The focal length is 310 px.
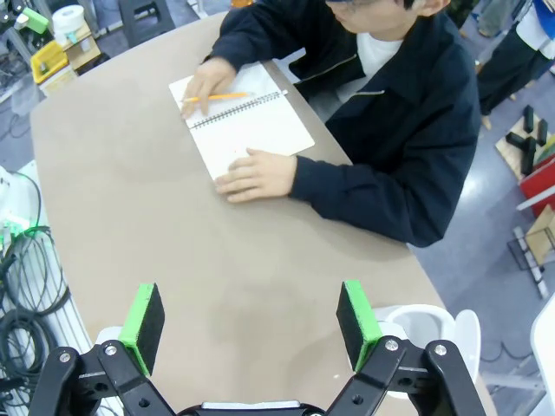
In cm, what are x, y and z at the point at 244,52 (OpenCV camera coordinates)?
(-6.9, -33.2, 58.1)

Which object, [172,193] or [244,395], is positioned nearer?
[244,395]

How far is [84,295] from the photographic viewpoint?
48.6 cm

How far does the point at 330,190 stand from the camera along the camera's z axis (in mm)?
518

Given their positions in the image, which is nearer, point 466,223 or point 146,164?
point 146,164

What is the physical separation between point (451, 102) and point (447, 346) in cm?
46.4

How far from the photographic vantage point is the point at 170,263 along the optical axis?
1.696 feet

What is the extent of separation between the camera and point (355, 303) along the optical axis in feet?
0.381

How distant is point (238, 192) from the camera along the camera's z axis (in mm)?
529

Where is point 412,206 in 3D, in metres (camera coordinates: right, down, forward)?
(0.225, -0.015, 0.497)

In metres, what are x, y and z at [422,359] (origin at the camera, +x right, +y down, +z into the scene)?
(0.048, 0.048, 0.090)

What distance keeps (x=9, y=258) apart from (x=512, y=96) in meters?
3.104

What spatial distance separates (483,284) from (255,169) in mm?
1580

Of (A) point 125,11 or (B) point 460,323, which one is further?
(A) point 125,11

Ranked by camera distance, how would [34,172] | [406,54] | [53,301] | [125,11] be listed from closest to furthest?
[406,54] < [53,301] < [34,172] < [125,11]

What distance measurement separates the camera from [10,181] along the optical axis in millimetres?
549

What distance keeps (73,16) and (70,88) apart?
4.134 ft

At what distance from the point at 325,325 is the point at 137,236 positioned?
1.195 ft

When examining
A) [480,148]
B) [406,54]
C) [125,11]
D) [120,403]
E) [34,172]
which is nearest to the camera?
[406,54]

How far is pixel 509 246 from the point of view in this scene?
5.034ft

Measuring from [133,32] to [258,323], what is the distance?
192.3 cm

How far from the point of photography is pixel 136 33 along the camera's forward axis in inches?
63.54

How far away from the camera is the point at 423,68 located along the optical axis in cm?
45.2
